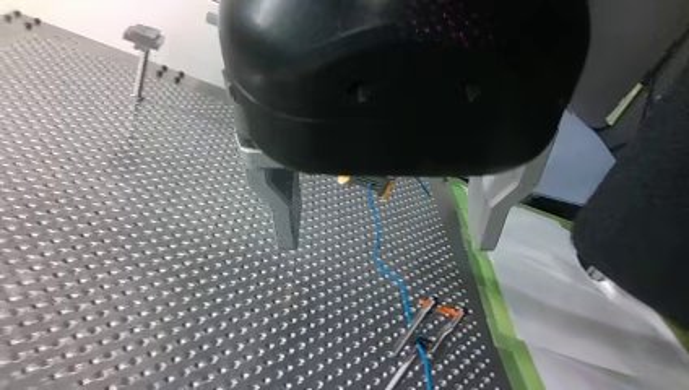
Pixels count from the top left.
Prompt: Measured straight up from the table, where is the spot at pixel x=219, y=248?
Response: Its height is 0.0 inches.

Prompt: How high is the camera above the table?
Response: The camera is at 14.5 inches.

